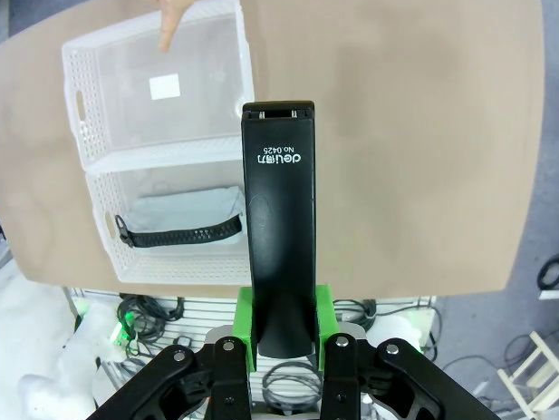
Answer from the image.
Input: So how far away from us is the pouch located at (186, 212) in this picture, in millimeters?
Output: About 532 millimeters from the camera.
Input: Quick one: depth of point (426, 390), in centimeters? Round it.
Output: It's about 8 centimeters away.
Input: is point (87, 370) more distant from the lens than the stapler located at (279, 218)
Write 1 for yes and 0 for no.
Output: 1
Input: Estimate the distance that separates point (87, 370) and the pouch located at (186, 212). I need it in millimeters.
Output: ~546 millimeters
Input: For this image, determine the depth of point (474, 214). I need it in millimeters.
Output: Depth: 507 millimeters.
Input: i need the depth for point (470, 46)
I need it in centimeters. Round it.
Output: Roughly 40 centimeters from the viewpoint.
